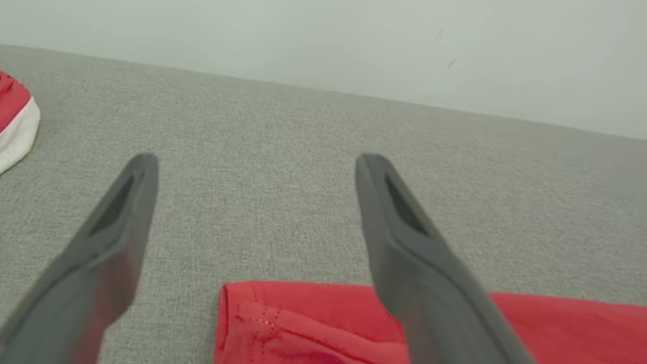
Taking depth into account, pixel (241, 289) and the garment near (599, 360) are 18.1 cm apart.
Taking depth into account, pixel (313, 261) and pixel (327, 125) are 15.6 cm apart.
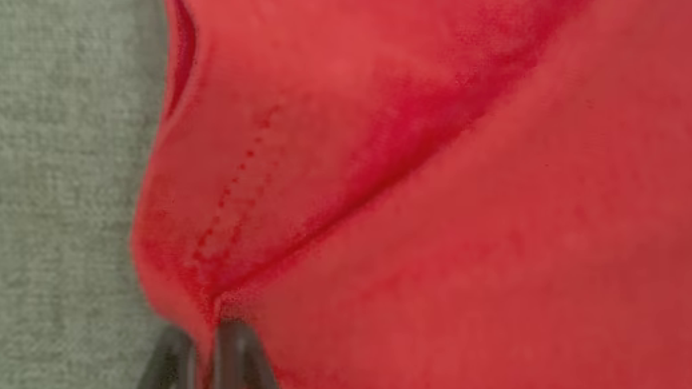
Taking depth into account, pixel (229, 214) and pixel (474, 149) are 3.8 cm apart.
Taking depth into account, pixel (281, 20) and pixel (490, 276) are 5.0 cm apart.
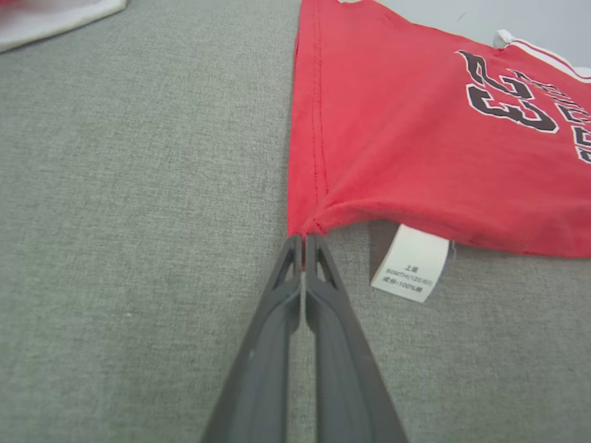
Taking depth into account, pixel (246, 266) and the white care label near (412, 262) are 6.8 cm apart.
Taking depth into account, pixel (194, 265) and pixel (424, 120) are 15.2 cm apart.
